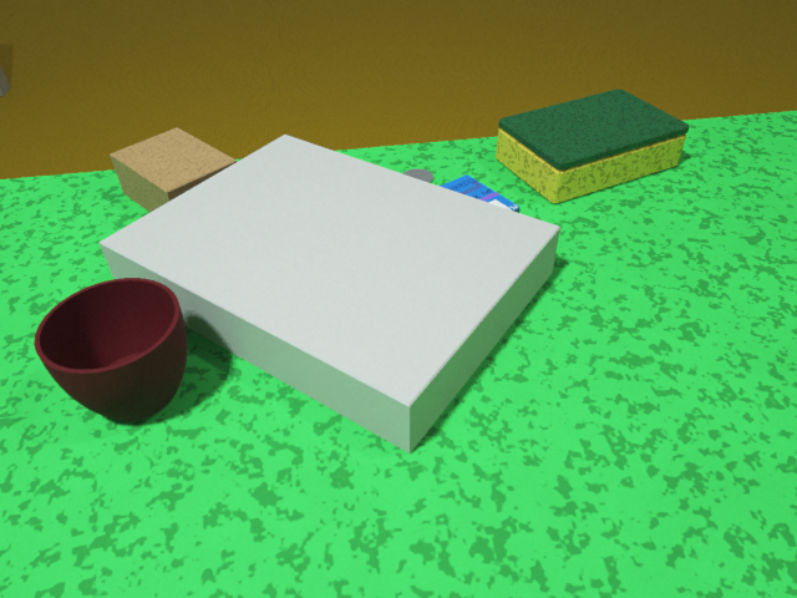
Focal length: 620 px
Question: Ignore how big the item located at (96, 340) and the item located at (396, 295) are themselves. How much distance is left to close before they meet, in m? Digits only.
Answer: 0.013

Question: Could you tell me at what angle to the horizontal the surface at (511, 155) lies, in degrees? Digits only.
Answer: 90

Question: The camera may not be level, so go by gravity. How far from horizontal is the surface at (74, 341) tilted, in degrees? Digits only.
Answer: 80

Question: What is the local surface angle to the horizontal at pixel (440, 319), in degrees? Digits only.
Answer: 0

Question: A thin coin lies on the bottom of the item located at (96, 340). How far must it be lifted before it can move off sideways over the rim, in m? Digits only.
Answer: 0.039

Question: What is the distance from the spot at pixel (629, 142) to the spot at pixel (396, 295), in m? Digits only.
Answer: 0.215

